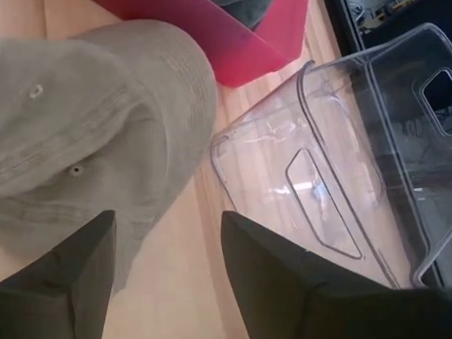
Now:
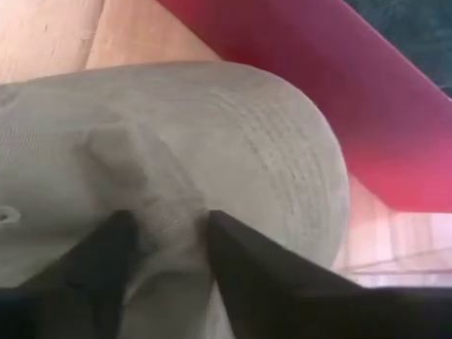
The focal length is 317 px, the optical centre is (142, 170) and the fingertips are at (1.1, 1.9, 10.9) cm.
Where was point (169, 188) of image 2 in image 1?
[130, 84]
